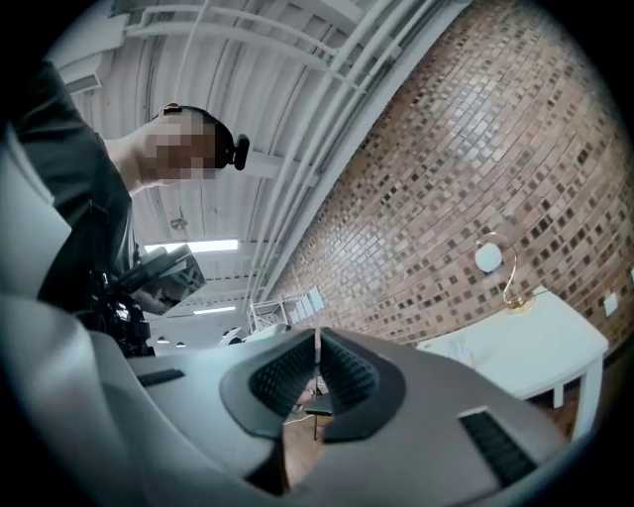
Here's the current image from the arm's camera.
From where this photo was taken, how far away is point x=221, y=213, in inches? The distance from the camera to point x=221, y=213 is 77.2 in.
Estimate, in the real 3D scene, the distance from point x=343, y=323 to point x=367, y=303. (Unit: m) As the crow flies, point x=343, y=323 to point x=367, y=303 is 0.424 m.
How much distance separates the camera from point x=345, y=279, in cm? The distance between the lens and point x=345, y=279 is 143.3 cm.
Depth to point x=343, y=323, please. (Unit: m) The camera is separated from point x=343, y=323 by 1.473 m.
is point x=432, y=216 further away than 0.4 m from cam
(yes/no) Yes.
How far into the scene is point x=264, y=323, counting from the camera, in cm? From the viewpoint of this photo, point x=264, y=323 is 270.2 cm away.
